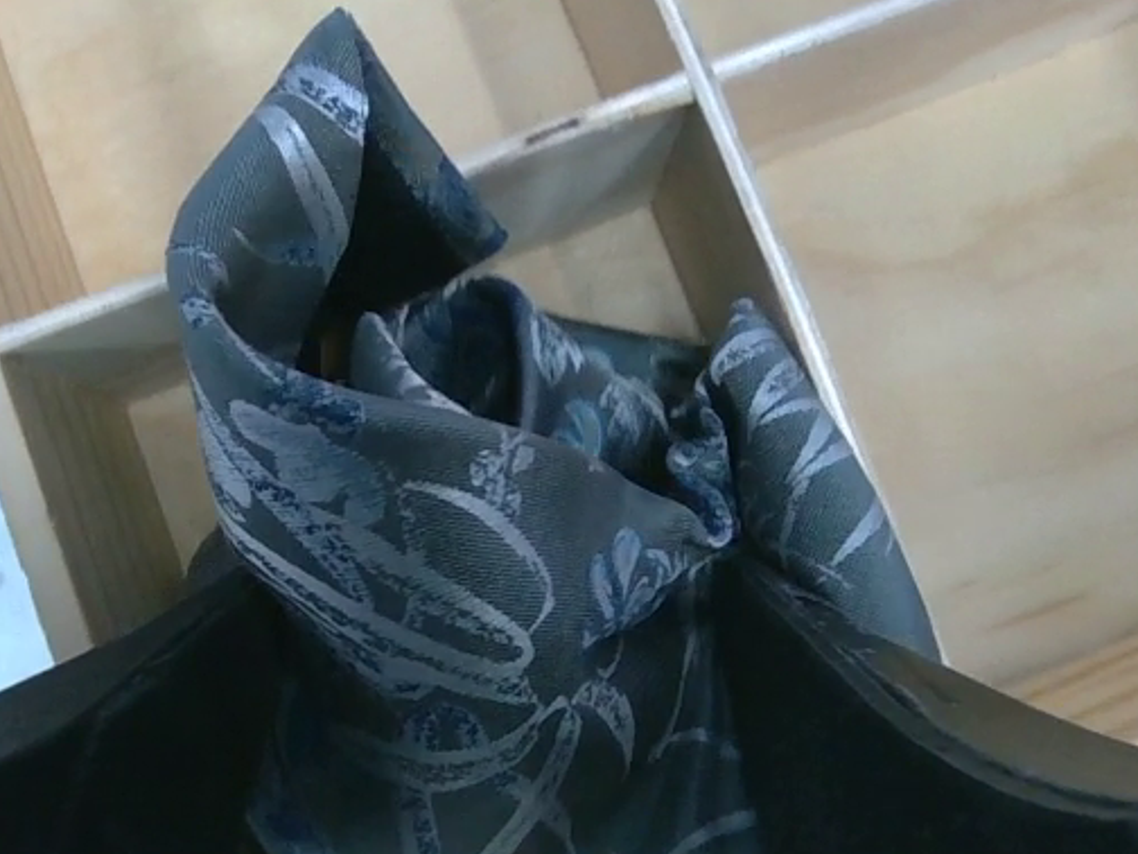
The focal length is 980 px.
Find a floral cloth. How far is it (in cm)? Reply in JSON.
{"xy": [493, 466], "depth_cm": 10.1}
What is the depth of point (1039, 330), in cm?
18.4
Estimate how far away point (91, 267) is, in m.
0.184
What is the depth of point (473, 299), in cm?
12.9
